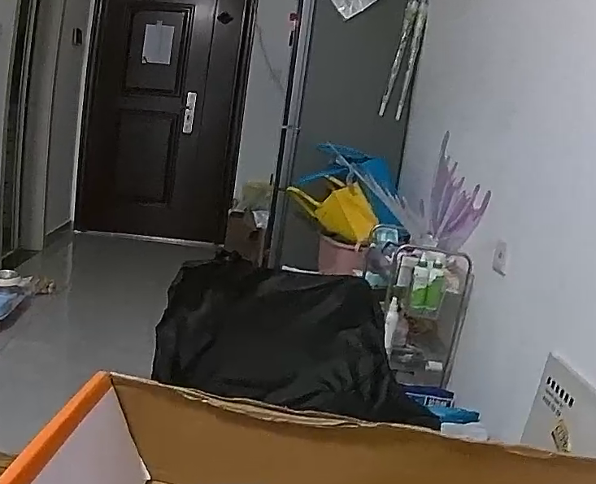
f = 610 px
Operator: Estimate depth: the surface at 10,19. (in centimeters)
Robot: 281.5 centimeters, roughly.
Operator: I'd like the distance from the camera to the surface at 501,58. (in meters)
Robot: 1.822 meters, roughly.
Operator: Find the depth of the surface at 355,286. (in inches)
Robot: Estimated at 54.1 inches.
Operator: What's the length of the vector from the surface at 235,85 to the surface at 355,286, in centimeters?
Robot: My estimate is 332.5 centimeters.
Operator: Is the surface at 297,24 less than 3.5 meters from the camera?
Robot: yes
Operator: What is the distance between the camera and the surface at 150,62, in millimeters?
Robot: I'd estimate 4283 millimeters.
